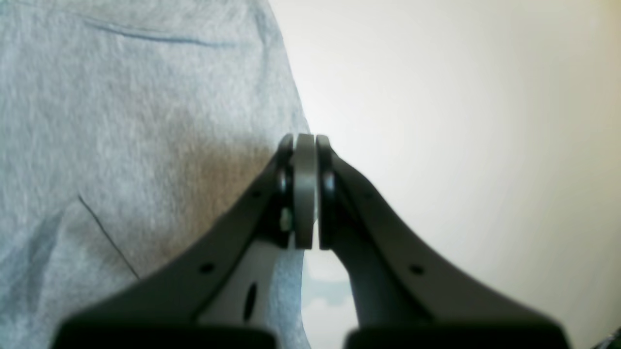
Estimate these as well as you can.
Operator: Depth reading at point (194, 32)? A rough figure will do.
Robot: 21 centimeters
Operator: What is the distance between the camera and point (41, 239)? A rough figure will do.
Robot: 18 centimeters
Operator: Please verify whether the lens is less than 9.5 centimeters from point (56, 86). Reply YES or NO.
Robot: NO
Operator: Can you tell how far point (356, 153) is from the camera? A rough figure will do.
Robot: 24 centimeters
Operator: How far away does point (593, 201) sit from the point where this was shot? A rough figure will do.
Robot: 33 centimeters
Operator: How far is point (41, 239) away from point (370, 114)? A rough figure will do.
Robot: 27 centimeters
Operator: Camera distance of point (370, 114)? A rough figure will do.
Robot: 25 centimeters
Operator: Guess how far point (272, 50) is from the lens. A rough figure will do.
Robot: 22 centimeters
